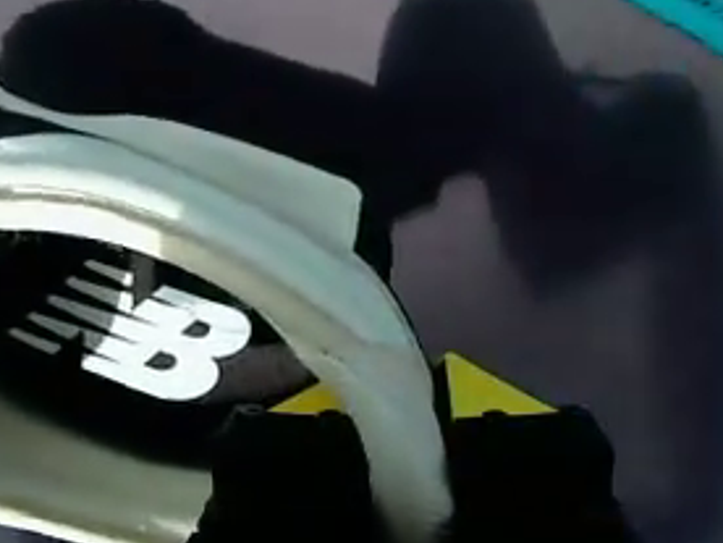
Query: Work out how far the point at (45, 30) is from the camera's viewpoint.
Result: I'd estimate 278 millimeters.
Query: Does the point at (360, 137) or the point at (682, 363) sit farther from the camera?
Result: Looks like the point at (682, 363).
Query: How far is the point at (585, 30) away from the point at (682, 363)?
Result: Close to 266 millimeters.
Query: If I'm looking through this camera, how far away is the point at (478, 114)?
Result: Its depth is about 318 millimeters.
